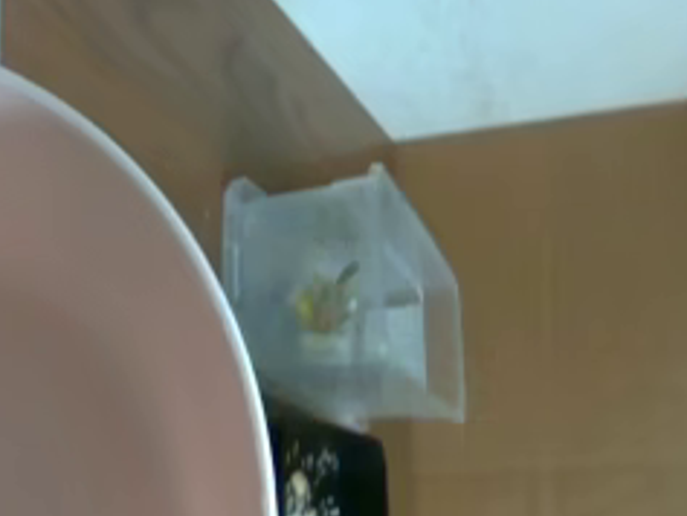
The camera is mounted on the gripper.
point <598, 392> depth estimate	1096 millimeters.
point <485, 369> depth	1135 millimeters.
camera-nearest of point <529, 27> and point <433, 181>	Point <529, 27>.
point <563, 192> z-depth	1141 millimeters.
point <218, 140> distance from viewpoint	636 millimeters.
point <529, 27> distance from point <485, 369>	419 millimeters.
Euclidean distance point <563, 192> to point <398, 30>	362 millimeters.
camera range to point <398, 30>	872 millimeters.
